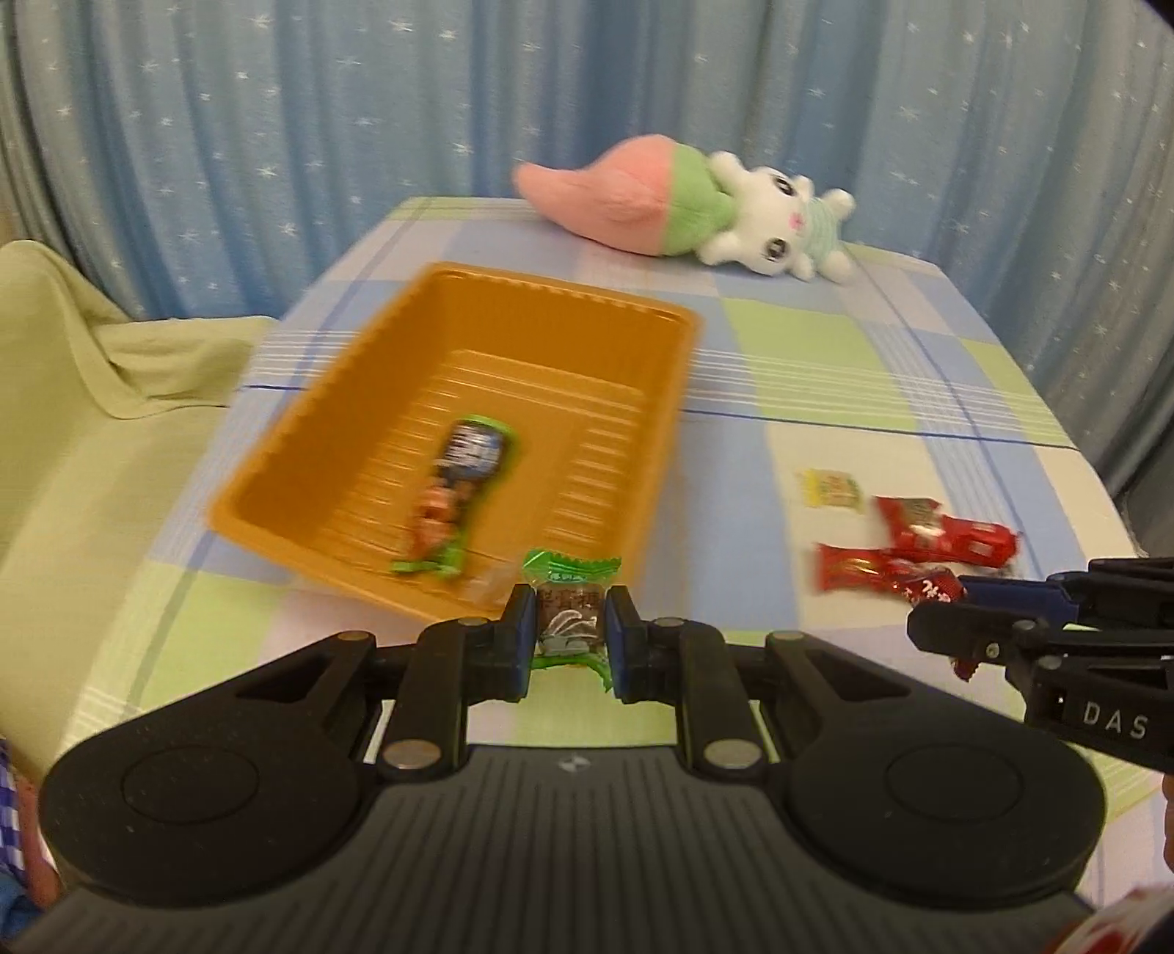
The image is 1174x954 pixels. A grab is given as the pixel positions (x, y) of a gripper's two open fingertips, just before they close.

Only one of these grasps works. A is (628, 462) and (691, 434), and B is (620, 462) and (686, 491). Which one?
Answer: B

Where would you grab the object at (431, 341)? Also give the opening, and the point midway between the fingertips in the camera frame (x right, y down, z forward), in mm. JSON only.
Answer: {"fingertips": [[622, 437], [700, 458]], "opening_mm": 48, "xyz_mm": [52, -10, 322]}

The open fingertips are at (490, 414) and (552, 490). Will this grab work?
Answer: No

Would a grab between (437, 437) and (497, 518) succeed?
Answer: Yes

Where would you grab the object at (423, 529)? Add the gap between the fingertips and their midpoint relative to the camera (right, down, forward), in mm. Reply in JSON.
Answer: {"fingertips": [[416, 492], [491, 511]], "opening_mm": 50, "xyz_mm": [-72, 22, 322]}

